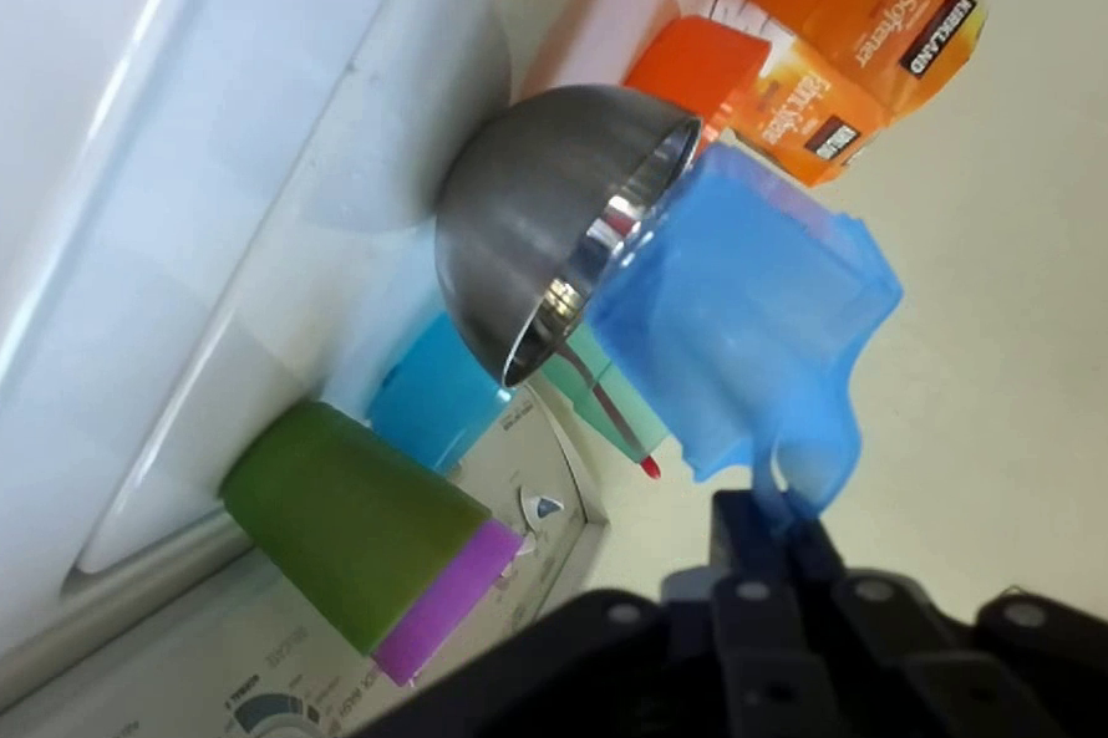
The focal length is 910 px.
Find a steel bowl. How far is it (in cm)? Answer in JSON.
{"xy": [567, 169], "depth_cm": 29.0}
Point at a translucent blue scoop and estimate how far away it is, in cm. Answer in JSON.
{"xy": [745, 300], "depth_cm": 16.6}
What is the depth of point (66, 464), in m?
0.228
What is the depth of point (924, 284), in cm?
83.0
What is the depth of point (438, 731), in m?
0.097
